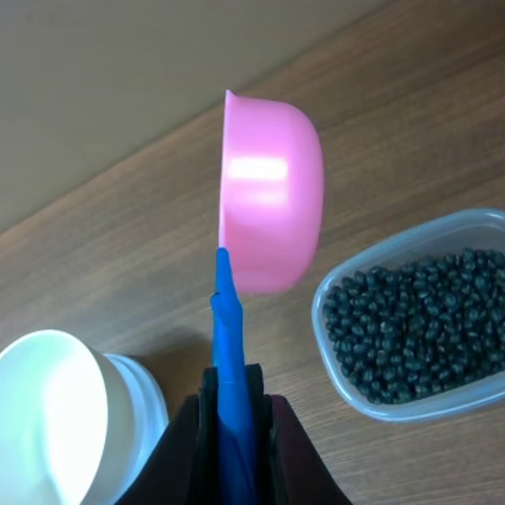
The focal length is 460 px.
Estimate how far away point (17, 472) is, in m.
0.42
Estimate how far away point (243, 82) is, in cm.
54.4
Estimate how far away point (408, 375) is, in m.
0.30
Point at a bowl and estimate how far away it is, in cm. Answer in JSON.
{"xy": [477, 229], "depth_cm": 31.6}
